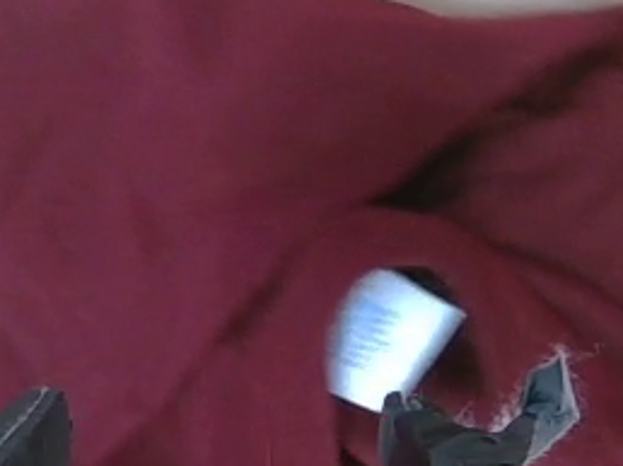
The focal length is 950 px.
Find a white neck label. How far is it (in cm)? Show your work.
Location: (389, 334)
Opposite edges: (348, 402), (419, 284)
Apparent size = sqrt((419 - 348)^2 + (402 - 284)^2) = 138 px
Actual size ≈ 3.1 cm
Depth = focal length * actual size / apparent size = 950 * 3.1 / 138 = 21.3 cm
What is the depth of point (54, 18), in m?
0.231
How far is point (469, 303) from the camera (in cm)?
19.4
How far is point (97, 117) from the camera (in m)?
0.230
